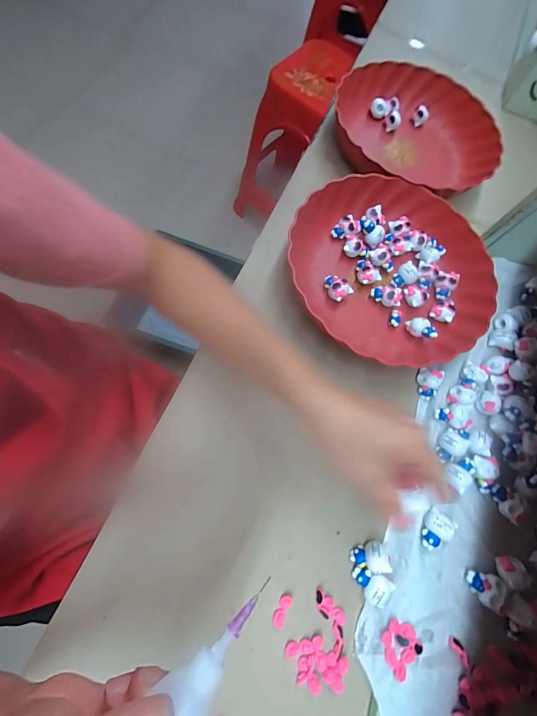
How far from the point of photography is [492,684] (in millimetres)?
256

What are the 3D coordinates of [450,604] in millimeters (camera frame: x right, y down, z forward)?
(164, 222, 277)

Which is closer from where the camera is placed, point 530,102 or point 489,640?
point 489,640

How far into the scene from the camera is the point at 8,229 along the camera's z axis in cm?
17.7

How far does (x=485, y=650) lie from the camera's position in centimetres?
26.4

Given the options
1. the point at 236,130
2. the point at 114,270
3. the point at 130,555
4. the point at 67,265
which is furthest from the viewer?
the point at 236,130

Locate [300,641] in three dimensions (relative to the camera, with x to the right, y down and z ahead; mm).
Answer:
(27, 245, 265)

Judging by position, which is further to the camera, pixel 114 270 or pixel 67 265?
pixel 114 270

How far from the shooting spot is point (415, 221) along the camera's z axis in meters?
0.414

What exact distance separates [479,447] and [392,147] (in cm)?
44.7

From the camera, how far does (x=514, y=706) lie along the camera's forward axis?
0.252 metres

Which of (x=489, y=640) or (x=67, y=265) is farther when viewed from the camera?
(x=489, y=640)

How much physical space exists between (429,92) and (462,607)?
683 mm

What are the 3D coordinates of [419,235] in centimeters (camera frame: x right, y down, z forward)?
(19.7, -15.9, 40.0)

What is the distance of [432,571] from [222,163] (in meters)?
1.404

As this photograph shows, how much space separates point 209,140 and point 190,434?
125.4cm

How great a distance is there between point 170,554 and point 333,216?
1.373ft

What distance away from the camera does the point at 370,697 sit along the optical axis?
0.841ft

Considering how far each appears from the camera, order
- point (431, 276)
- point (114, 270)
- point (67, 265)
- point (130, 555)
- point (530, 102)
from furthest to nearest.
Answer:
point (530, 102)
point (431, 276)
point (130, 555)
point (114, 270)
point (67, 265)

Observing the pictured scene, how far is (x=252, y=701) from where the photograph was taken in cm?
25.3

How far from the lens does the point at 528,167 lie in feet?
1.916

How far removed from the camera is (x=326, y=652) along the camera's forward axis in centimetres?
26.5

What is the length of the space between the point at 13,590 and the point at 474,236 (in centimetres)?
58.4
